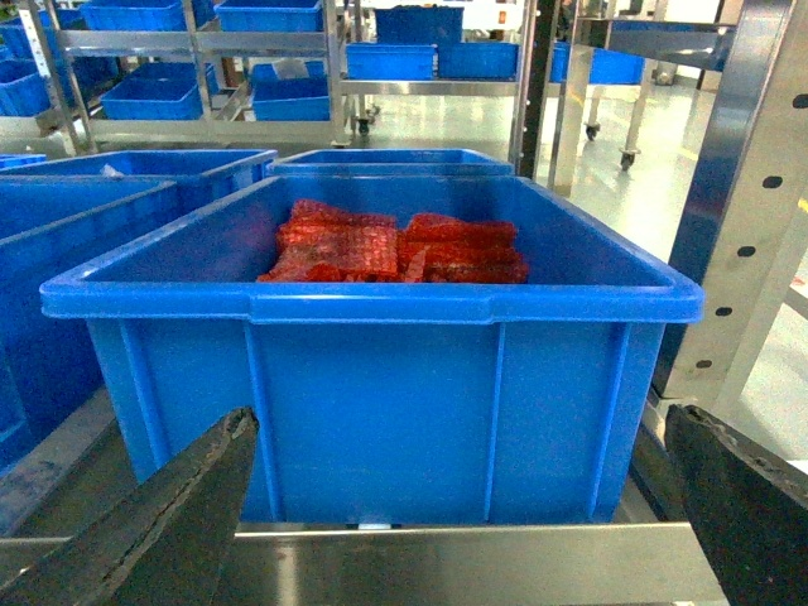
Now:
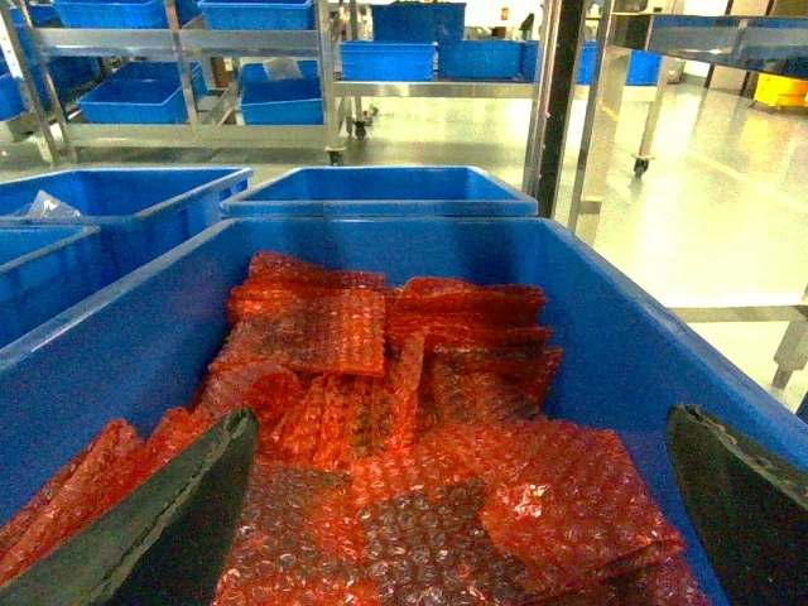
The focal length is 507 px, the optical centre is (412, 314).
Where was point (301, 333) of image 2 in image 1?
[334, 252]
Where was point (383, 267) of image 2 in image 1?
[393, 212]
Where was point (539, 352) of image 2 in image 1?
[511, 269]
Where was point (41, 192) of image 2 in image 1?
[106, 165]
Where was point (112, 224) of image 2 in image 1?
[184, 180]
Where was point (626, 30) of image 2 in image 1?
[589, 32]
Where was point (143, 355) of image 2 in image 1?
[232, 251]
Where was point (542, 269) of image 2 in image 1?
[515, 213]
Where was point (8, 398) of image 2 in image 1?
[178, 246]
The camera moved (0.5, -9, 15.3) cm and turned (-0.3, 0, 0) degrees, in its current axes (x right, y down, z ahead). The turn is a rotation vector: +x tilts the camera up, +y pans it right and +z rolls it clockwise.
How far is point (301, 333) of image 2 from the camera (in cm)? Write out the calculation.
In image 1: (334, 252)
Lens distortion: small
Without the rotation = (334, 252) rotated by (0.3, 0, 0) degrees = (334, 249)
Shift in y = 249 − 333 = -84 px
Pixels from centre = 249 − 314 = -65 px
Depth = (focal length × move down − pixels from centre × move ahead) / shift = (507 × (-9) − (-65) × 15.3) / (-84) = (-4563 − (-994.5)) / (-84) = -3568.5 / (-84) = 42.5 cm
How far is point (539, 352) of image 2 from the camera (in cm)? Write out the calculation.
In image 1: (511, 269)
Lens distortion: small
Without the rotation = (511, 269) rotated by (0.3, 0, 0) degrees = (511, 266)
Shift in y = 266 − 352 = -86 px
Pixels from centre = 266 − 314 = -48 px
Depth = (focal length × move down − pixels from centre × move ahead) / shift = (507 × (-9) − (-48) × 15.3) / (-86) = (-4563 − (-734.4)) / (-86) = -3828.6 / (-86) = 44.5 cm
